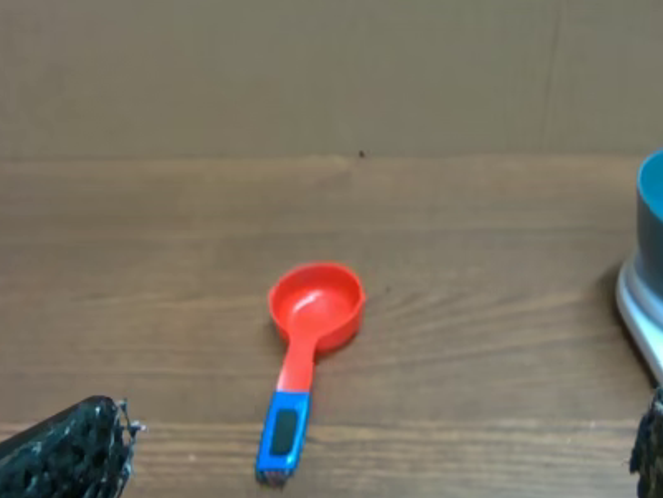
Say which is nearer to the lens: the spot at [267, 224] or the spot at [152, 439]. Tell me briefly.
It looks like the spot at [152, 439] is nearer.
What's the depth of the spot at [448, 323] in this frame, in millimetres? Tell me briefly.
Around 381 mm.
please estimate depth for the spot at [589, 245]
Report lengths in millimetres. Tell me briefly.
Approximately 442 mm.
What's the distance to the spot at [143, 493] from the camera position, in millimetres? Tell me briefly.
298 mm.
distance camera the spot at [620, 161]
Report lengths in millimetres. Tell me briefly.
It's about 564 mm away.
Let me know the depth of the spot at [559, 133]. Report lengths in millimetres. Tell me briefly.
The camera is 584 mm from the spot at [559, 133].
Measure the spot at [152, 439] to the spot at [559, 133], straight line. Report lengths in millimetres. Tell me briefly.
~507 mm
